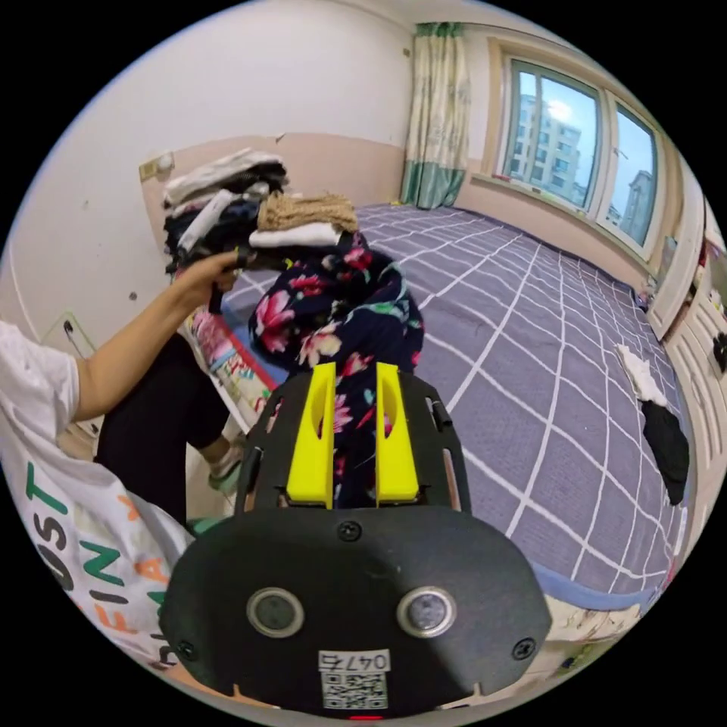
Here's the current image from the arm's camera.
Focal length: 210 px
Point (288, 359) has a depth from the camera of 15 in.
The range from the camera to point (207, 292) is 12 in.
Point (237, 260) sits 12 in from the camera.
